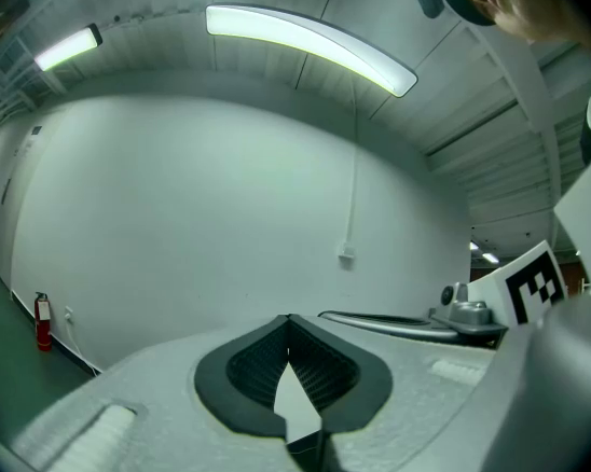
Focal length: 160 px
[INFO] measured depth of the spot at column 200, row 166 (mm): 651
[INFO] the spot at column 352, row 211 distance from viewpoint (mm): 800
[INFO] depth order the spot at column 173, row 226 vs the spot at column 379, row 94 - farther: spot at column 379, row 94
[INFO] camera-to-spot at column 447, row 214 distance (mm): 1017
[INFO] farthest of the spot at column 216, row 211 and the spot at column 415, row 163: spot at column 415, row 163
[INFO] 3D dist the spot at column 200, row 166 to the spot at column 447, row 214 (mm): 1688
